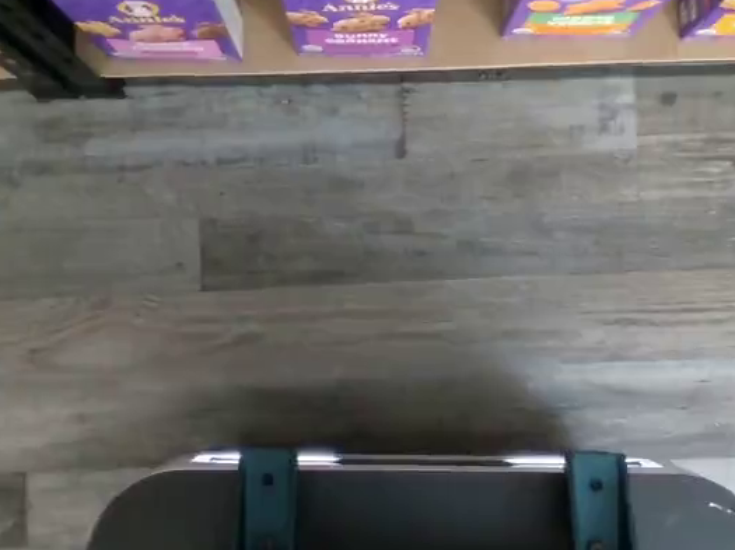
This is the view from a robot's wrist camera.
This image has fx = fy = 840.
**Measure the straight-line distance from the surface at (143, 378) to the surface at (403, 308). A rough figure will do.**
31 cm

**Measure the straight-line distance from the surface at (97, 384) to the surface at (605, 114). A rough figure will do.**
66 cm

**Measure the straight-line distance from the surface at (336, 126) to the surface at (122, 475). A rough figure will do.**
46 cm

